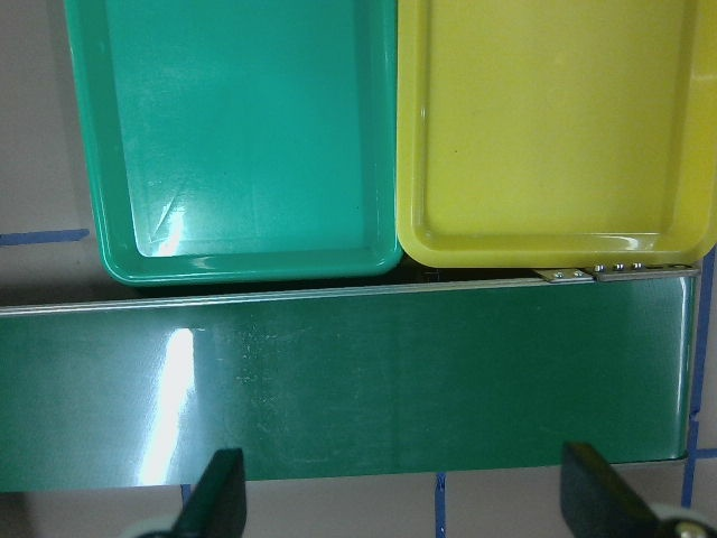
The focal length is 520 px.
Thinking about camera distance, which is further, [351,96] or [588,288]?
[351,96]

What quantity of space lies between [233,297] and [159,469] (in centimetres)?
15.6

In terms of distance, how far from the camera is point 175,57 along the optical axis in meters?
0.419

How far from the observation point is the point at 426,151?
431 millimetres

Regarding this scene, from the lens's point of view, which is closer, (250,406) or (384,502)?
(250,406)

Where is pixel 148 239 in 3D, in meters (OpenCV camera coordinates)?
(-0.183, -0.026, 0.448)

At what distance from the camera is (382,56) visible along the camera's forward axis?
1.317 feet

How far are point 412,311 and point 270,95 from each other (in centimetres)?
20.8

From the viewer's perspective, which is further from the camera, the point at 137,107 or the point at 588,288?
the point at 137,107

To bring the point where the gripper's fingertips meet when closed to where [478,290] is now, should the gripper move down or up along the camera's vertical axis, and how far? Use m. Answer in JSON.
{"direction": "up", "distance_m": 0.042}

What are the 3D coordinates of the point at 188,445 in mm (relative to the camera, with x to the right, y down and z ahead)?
(-137, 140, 414)

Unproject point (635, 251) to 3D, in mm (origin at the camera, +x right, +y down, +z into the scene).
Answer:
(225, -14, 426)

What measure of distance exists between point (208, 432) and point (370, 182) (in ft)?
0.788

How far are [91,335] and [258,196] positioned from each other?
6.64 inches

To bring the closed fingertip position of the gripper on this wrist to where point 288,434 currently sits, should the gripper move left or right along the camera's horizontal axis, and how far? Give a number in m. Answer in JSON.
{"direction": "left", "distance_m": 0.069}

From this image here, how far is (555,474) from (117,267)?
1.438 ft

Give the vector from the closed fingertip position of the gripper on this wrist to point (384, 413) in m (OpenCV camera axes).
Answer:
(0.007, 0.055, 0.247)

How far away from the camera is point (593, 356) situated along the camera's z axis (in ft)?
1.303

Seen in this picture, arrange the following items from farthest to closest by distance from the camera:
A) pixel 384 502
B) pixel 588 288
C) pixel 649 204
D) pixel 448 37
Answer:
pixel 384 502, pixel 649 204, pixel 448 37, pixel 588 288

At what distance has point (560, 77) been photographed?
41.9 centimetres

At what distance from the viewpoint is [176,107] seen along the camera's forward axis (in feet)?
1.399

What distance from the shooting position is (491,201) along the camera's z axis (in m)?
0.440

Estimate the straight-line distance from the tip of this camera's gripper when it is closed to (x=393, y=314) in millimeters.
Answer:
232

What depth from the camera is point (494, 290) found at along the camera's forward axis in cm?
38.6

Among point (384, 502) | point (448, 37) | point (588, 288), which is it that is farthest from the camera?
point (384, 502)

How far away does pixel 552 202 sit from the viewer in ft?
1.446

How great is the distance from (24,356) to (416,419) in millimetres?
306
